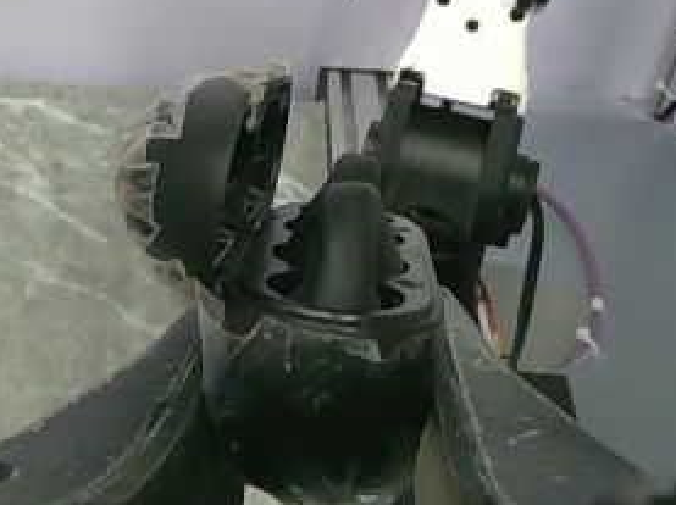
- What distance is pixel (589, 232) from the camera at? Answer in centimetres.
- 64.7 cm
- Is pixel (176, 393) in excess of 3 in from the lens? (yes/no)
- yes
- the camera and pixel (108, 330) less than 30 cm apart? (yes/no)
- no
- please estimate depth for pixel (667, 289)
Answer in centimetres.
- 60.7 cm
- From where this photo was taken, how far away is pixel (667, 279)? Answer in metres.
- 0.617 m
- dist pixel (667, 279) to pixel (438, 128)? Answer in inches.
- 9.6 in
